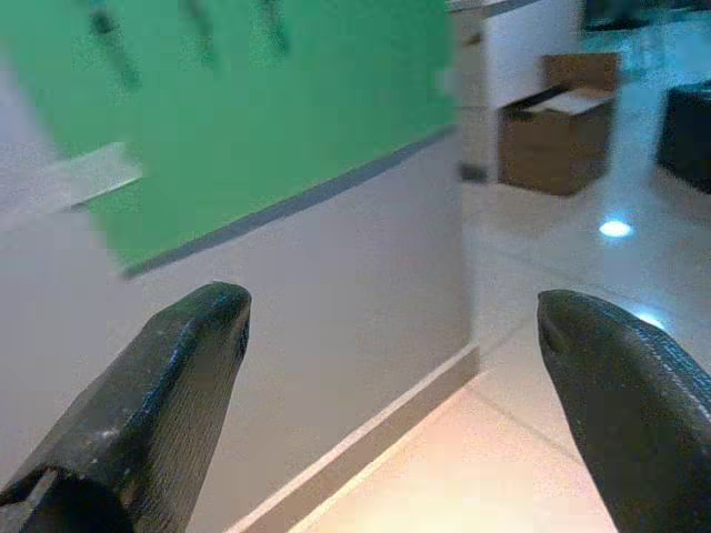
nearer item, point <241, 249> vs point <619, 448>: point <619, 448>
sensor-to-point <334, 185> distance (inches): 25
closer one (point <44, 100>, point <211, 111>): point <44, 100>
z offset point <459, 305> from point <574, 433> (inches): 32
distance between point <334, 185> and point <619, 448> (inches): 23
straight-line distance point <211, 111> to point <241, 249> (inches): 7
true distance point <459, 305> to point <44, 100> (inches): 29
